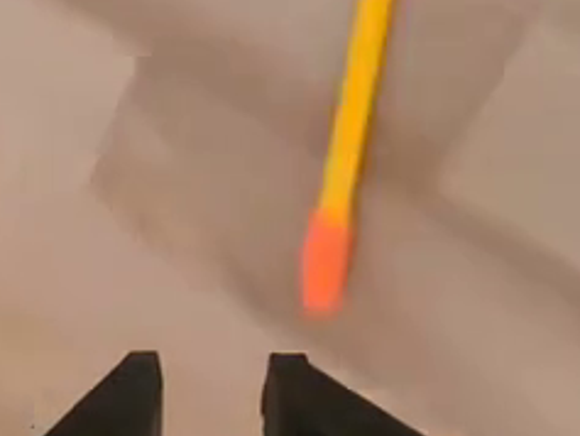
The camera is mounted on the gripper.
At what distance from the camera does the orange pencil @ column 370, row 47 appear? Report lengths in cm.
18.4cm
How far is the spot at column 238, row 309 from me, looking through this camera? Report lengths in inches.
8.3in
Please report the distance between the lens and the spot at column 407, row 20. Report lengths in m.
0.185m
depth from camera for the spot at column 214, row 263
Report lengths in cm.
21.1cm
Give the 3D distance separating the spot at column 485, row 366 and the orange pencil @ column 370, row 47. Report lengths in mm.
79mm
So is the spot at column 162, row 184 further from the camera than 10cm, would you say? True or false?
true
